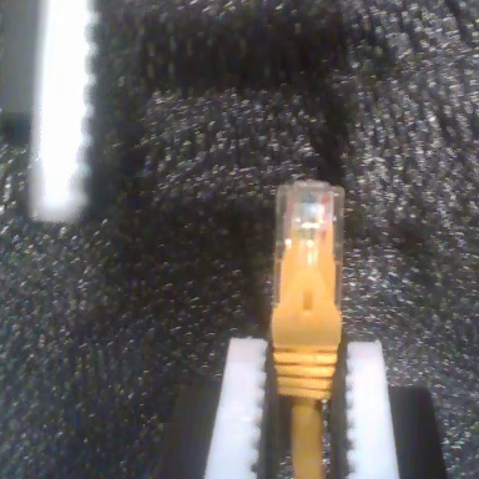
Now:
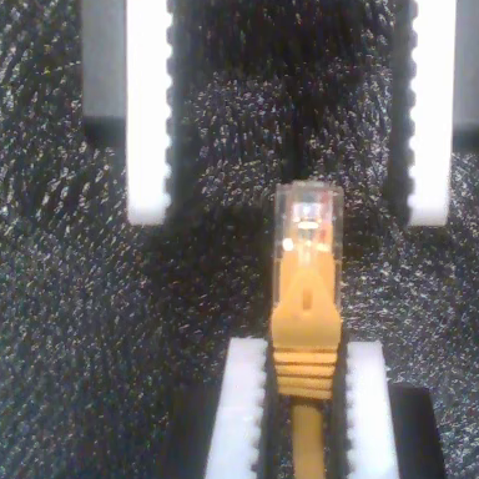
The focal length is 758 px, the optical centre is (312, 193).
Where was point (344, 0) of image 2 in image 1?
[344, 11]
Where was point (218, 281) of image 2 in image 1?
[211, 284]
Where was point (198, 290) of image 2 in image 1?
[191, 292]
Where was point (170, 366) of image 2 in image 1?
[160, 366]
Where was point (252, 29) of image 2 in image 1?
[249, 37]
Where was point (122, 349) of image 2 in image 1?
[114, 350]
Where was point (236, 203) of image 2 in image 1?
[231, 208]
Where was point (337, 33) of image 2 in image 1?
[332, 43]
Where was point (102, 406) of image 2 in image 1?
[93, 405]
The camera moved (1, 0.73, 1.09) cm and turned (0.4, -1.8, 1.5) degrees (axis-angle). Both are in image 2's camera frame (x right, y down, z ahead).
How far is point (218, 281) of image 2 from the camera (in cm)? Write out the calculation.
Match in image 1: (211, 284)
Lens distortion: small
Corrected for the turn = (211, 284) rotated by (-0.4, 1.8, -1.5) degrees = (238, 291)
Parallax in x = 238 - 218 = 20 px
Pixels from centre = 238 - 312 = -74 px
Depth = (focal length · move right - pixels from centre · move ahead) / parallax = (758 · 1 - (-74) · 1.09) / 20 = (758 - (-80.66)) / 20 = 838.66 / 20 = 41.9 cm
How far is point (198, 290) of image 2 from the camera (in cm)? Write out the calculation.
Match in image 1: (191, 292)
Lens distortion: small
Corrected for the turn = (191, 292) rotated by (-0.4, 1.8, -1.5) degrees = (218, 300)
Parallax in x = 218 - 198 = 20 px
Pixels from centre = 218 - 312 = -94 px
Depth = (focal length · move right - pixels from centre · move ahead) / parallax = (758 · 1 - (-94) · 1.09) / 20 = (758 - (-102.46)) / 20 = 860.46 / 20 = 43.0 cm
